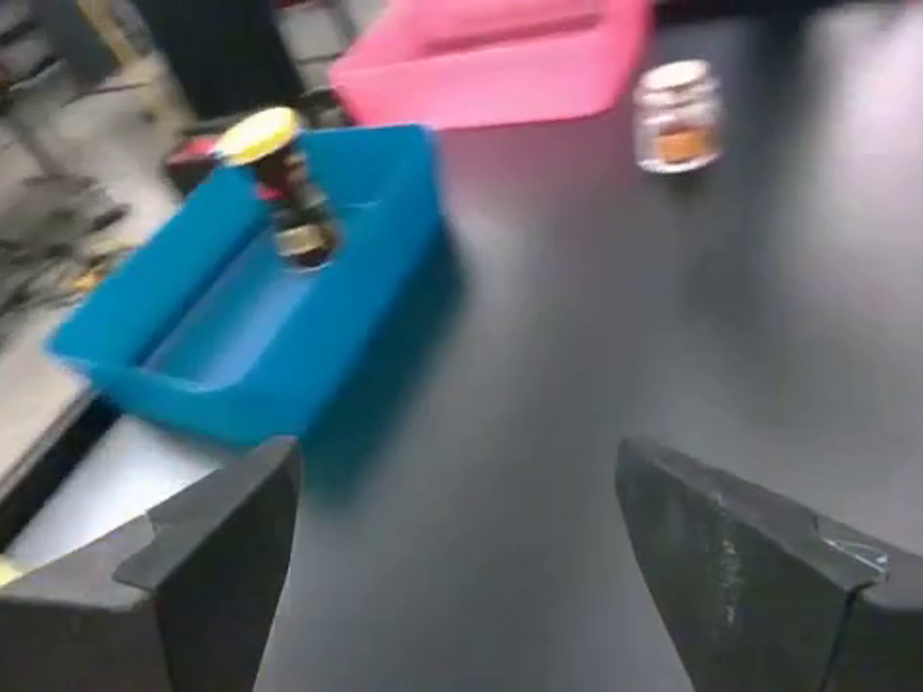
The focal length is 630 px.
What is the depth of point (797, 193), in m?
0.369
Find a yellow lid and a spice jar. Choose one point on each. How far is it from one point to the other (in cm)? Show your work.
Yellow lid: at (264, 133), depth ~ 41.3 cm
Spice jar: at (677, 87), depth ~ 38.7 cm
Difference across the image ~ 26.5 cm
Depth difference = 41.3 - 38.7 = 2.6 cm
Distance = sqrt(difference across the image**2 + depth difference**2) = sqrt(26.5**2 + 2.6**2) = 26.6 cm
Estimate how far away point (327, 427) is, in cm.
36.5
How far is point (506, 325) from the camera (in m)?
0.374
